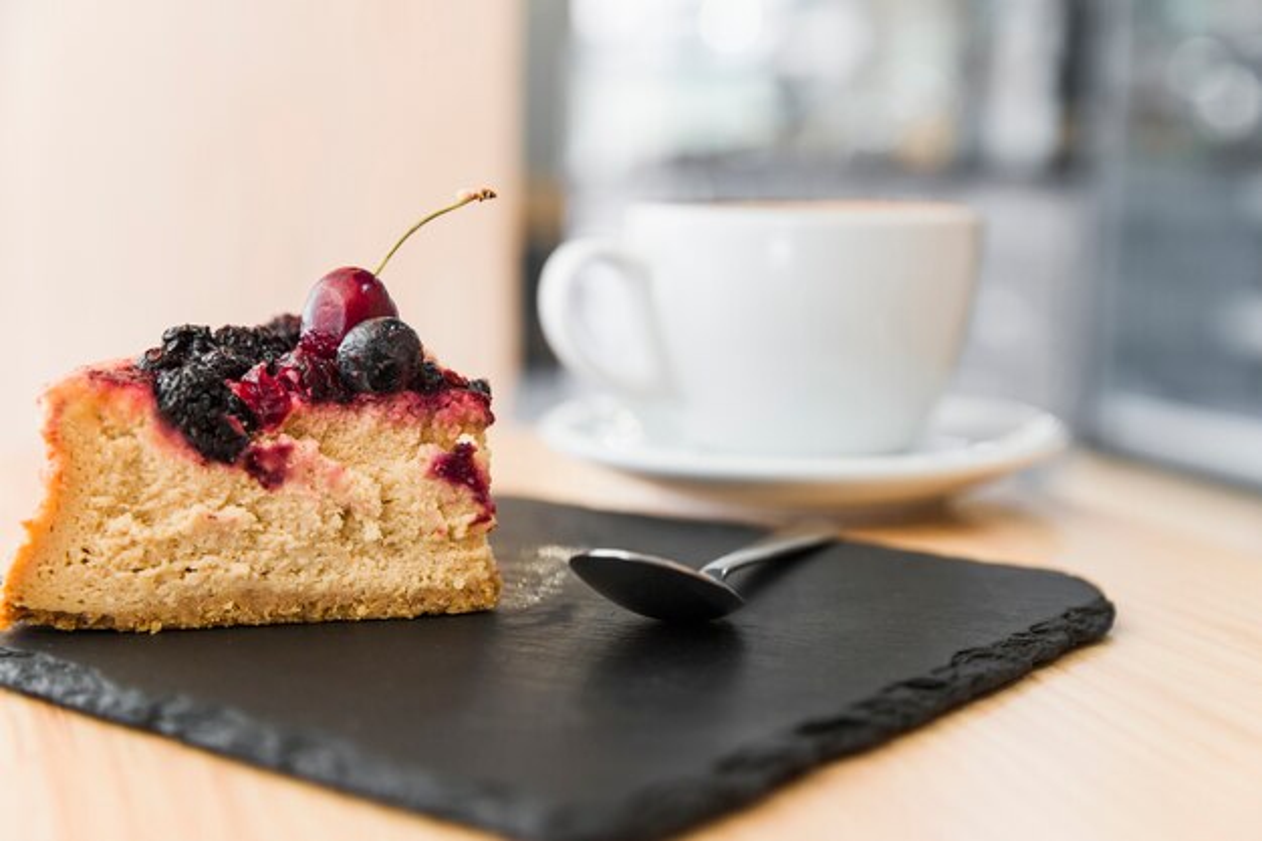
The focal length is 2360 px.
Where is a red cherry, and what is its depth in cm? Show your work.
Location: (343, 305)
Edges: (303, 331), (382, 283)
Apparent span = √((382 − 303)² + (331 − 283)²) = 92 px
Physical span ≈ 2.0 cm
Distance from the camera = focal length × physical span ÷ apparent span = 2360 × 2.0 ÷ 92 = 51.3 cm
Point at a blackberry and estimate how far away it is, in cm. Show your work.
Location: (204, 412)
Edges: (160, 372), (244, 448)
Apparent span = √((244 − 160)² + (448 − 372)²) = 113 px
Physical span ≈ 2.4 cm
Distance from the camera = focal length × physical span ÷ apparent span = 2360 × 2.4 ÷ 113 = 50.1 cm
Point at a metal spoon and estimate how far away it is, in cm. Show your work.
Location: (686, 581)
Edges: (591, 587), (835, 537)
Apparent span = √((835 − 591)² + (587 − 537)²) = 249 px
Physical span ≈ 5.1 cm
Distance from the camera = focal length × physical span ÷ apparent span = 2360 × 5.1 ÷ 249 = 48.3 cm
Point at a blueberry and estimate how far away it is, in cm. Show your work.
Location: (380, 355)
Edges: (339, 368), (420, 341)
Apparent span = √((420 − 339)² + (368 − 341)²) = 85 px
Physical span ≈ 1.8 cm
Distance from the camera = focal length × physical span ÷ apparent span = 2360 × 1.8 ÷ 85 = 50.0 cm
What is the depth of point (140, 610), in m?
0.491
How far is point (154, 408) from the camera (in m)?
0.494
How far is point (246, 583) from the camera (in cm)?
50.0
